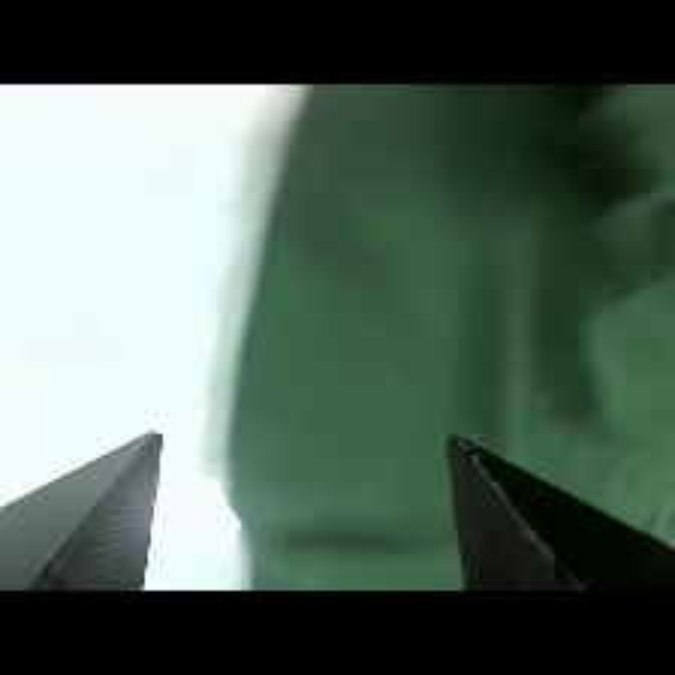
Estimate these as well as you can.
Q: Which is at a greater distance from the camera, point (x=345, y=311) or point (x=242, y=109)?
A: point (x=345, y=311)
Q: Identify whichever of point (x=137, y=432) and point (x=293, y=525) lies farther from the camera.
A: point (x=293, y=525)
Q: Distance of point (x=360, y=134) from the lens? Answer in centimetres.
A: around 23.5 cm
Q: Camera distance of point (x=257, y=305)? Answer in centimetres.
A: around 24.5 cm
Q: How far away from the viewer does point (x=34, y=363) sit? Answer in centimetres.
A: around 21.7 cm
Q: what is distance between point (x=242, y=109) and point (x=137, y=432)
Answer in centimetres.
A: around 11.0 cm
